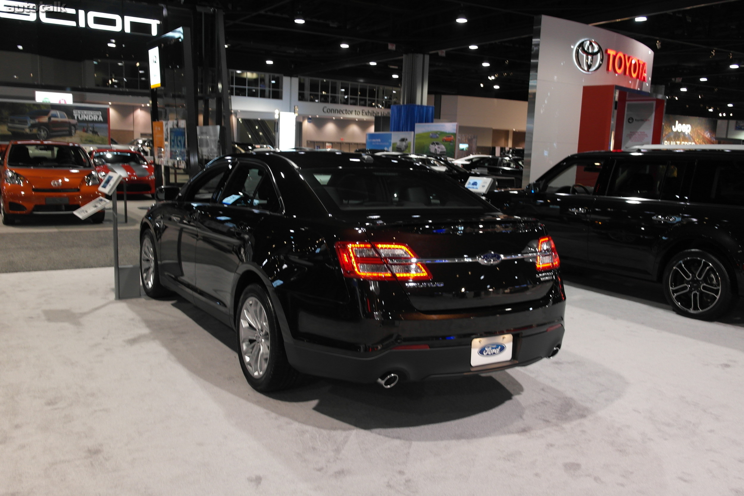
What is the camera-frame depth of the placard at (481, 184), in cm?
850.0
